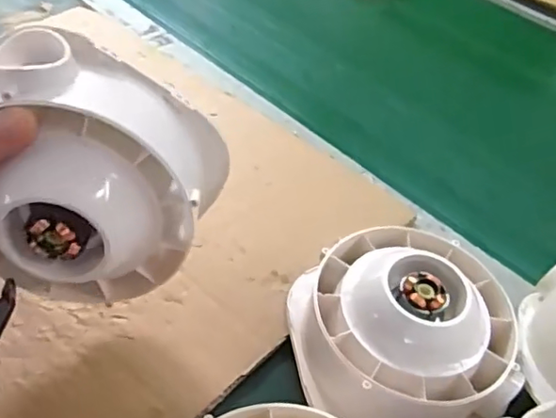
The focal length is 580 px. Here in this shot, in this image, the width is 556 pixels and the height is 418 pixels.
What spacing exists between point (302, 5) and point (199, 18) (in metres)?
0.136

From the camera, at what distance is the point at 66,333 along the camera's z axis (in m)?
0.378

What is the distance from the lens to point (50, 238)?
283 millimetres

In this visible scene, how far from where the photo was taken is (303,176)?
508mm

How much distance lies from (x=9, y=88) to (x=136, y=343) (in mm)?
186

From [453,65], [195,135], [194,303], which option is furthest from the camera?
[453,65]

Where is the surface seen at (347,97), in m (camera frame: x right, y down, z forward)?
(0.075, -0.118, 0.628)

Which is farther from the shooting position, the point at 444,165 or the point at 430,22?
the point at 430,22

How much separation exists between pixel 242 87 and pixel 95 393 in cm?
35.0

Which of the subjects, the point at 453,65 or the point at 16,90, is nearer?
the point at 16,90

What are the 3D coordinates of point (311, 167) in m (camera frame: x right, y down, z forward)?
(0.030, -0.037, 0.518)

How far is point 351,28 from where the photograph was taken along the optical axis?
0.720m

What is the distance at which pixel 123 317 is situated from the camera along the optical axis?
38.9 centimetres

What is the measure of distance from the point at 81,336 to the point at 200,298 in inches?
3.26

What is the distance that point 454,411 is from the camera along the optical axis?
0.352m

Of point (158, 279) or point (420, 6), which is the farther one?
point (420, 6)

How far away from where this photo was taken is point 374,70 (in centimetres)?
66.6

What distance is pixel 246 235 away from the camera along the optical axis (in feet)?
1.485

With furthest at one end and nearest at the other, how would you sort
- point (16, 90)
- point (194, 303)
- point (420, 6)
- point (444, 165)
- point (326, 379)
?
point (420, 6) → point (444, 165) → point (194, 303) → point (326, 379) → point (16, 90)

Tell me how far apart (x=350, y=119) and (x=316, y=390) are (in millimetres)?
327

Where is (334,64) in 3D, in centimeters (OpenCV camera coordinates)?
(6.4, -16.2, 66.5)

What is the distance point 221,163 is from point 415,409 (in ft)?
0.624

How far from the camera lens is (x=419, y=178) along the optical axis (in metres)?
0.564
